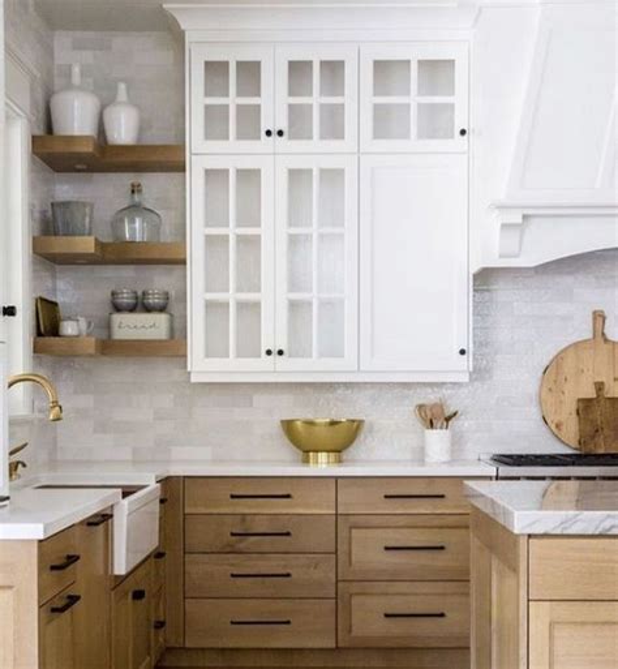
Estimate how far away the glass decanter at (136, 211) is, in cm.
426.6
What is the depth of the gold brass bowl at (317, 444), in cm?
416.0
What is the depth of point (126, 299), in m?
4.32
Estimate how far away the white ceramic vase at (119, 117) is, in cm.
426.6
